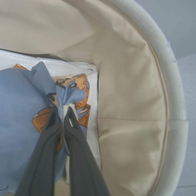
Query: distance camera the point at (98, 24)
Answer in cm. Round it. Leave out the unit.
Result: 15
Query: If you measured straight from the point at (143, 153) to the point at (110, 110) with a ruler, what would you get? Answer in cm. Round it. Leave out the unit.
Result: 7
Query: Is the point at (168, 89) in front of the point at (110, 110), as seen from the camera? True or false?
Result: True
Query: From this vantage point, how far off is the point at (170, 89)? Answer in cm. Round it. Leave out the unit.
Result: 14
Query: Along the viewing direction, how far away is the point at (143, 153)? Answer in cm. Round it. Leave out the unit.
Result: 14
